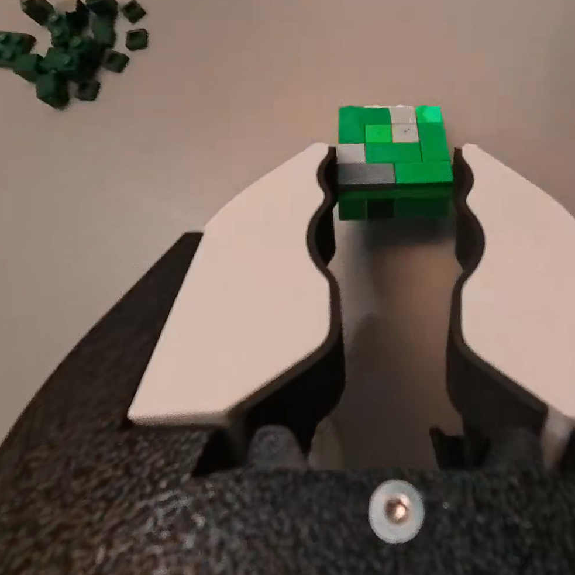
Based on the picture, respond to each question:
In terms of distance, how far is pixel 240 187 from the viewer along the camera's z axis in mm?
174

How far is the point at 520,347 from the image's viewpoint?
0.069 m

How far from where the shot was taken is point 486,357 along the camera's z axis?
0.069m

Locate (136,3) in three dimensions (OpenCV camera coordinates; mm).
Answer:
(-64, -124, 199)

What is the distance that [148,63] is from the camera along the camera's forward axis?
0.196 metres

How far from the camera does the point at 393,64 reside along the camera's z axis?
15.8 cm

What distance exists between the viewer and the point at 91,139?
199 millimetres

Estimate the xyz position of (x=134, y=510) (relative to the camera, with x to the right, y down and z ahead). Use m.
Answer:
(-0.015, 0.023, 0.064)

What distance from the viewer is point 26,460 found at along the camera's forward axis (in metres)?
0.071

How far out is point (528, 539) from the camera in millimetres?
50

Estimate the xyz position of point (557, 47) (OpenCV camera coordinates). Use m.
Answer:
(0.095, -0.085, 0.137)

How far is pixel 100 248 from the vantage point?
7.44 inches
